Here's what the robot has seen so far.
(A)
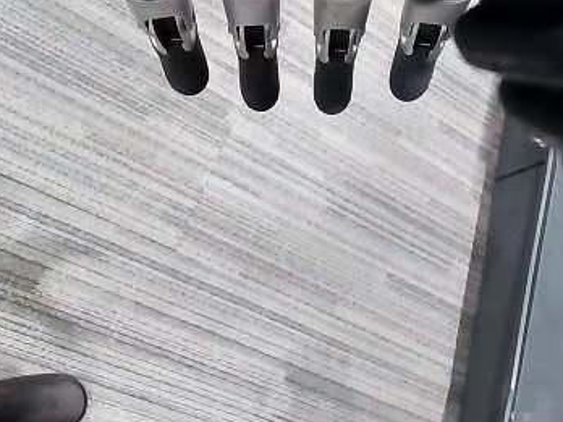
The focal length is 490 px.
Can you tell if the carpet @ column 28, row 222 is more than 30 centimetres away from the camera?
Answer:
Yes.
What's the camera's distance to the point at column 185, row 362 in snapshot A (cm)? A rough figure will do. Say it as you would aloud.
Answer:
Fifty-seven centimetres.
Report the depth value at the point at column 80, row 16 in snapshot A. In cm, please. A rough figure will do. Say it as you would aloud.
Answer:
Sixty-three centimetres.
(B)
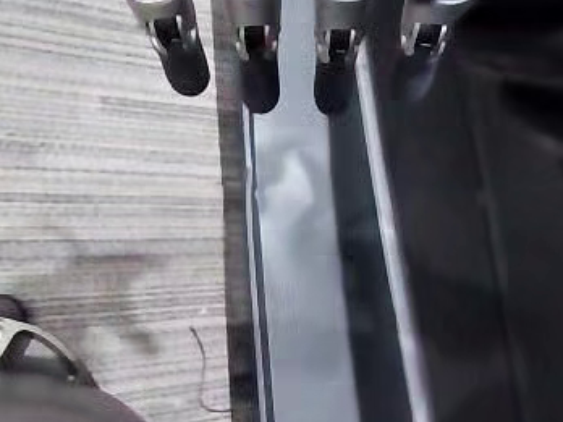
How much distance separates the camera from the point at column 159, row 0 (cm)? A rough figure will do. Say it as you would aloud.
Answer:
Eleven centimetres.
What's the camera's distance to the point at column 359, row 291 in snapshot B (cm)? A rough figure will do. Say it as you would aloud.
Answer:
Fifty-two centimetres.
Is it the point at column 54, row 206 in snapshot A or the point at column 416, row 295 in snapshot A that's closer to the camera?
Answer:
The point at column 54, row 206 in snapshot A.
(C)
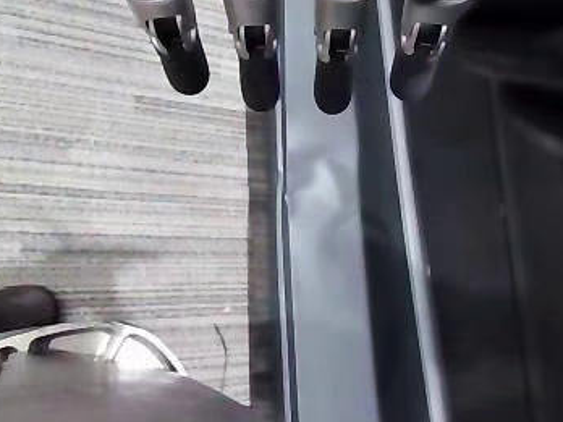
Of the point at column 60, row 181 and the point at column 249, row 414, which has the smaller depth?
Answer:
The point at column 249, row 414.
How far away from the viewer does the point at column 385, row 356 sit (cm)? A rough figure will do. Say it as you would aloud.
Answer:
Fifty-one centimetres.
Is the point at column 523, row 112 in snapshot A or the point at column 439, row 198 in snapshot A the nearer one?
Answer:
The point at column 523, row 112 in snapshot A.
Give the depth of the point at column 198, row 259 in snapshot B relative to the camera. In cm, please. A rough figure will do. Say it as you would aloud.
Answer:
Fifty-nine centimetres.
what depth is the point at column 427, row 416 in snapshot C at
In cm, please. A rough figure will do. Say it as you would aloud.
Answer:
Fifty-one centimetres.
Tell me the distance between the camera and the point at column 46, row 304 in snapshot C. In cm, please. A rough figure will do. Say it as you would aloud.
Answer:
Fifty-two centimetres.
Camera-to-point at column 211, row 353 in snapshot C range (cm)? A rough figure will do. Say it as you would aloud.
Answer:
Fifty-seven centimetres.
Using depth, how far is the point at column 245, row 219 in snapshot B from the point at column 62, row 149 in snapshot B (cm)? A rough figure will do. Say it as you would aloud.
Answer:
Twenty-three centimetres.
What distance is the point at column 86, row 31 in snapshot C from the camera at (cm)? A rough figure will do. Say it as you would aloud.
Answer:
Sixty centimetres.
